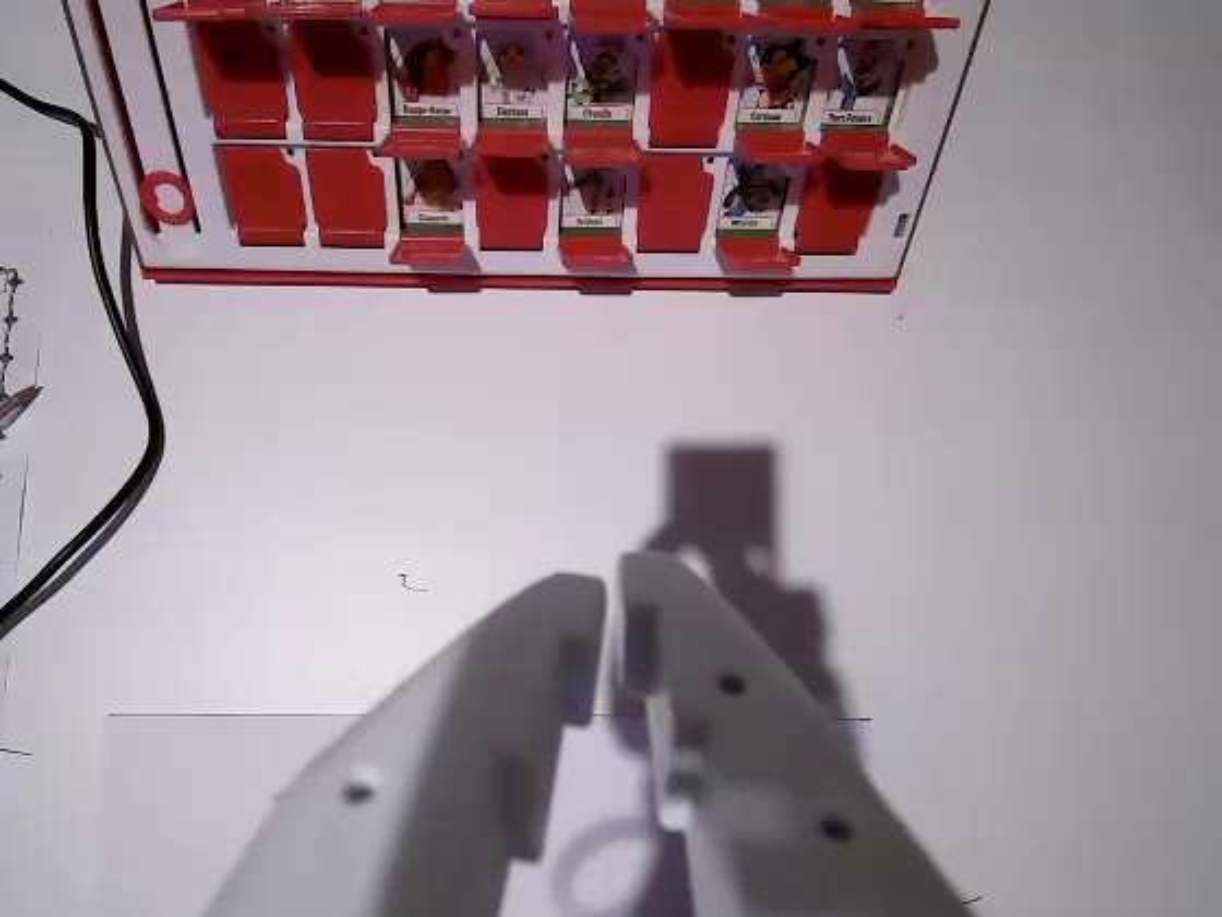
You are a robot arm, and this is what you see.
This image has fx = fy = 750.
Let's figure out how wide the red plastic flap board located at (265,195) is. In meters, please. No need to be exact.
Roughly 0.03 meters.

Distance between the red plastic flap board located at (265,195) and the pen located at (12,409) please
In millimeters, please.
Roughly 136 millimeters.

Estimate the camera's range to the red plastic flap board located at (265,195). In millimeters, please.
Roughly 293 millimeters.

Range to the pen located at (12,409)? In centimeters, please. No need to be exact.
Roughly 31 centimeters.

